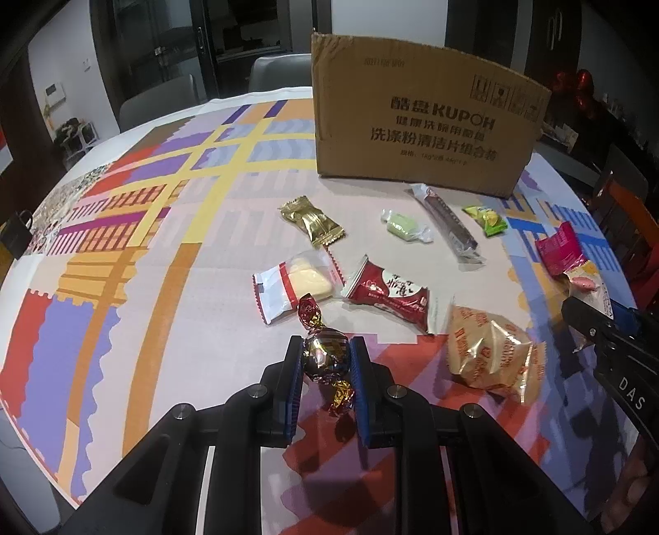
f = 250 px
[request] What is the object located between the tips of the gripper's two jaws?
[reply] A wrapped candy with twisted ends
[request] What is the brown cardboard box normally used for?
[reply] Packaging and transporting goods
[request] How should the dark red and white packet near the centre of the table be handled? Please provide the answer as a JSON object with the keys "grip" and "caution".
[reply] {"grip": "Grasp gently across the middle", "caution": "Avoid crushing the contents or tearing the wrapper"}
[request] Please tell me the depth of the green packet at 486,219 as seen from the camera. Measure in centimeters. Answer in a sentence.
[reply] It's roughly 20.1 cm from the lens.
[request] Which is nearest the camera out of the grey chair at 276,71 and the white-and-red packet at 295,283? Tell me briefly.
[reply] The white-and-red packet, I think.
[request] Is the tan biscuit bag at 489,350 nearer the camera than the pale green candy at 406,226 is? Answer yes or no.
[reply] yes
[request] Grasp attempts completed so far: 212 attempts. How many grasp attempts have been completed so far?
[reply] 212 attempts
